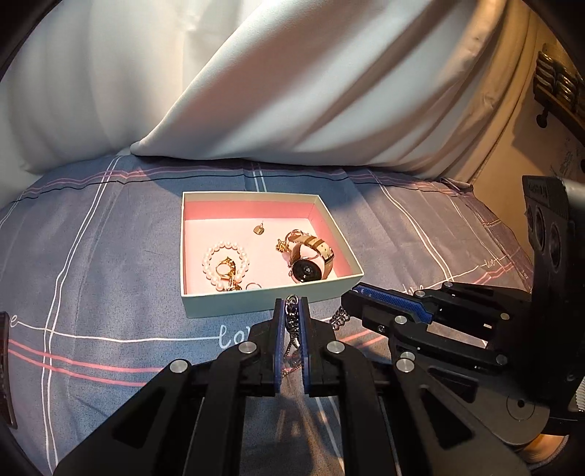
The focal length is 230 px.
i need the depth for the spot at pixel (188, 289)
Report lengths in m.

Close to 0.227 m.

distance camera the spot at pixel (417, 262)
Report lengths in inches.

Its depth is about 14.0 in.

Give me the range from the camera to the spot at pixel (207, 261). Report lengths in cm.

The depth is 25.5 cm.

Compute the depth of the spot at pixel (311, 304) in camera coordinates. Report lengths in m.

Approximately 0.262 m.

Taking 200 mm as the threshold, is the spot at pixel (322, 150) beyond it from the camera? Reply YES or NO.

YES

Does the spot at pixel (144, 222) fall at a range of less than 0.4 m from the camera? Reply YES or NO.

YES

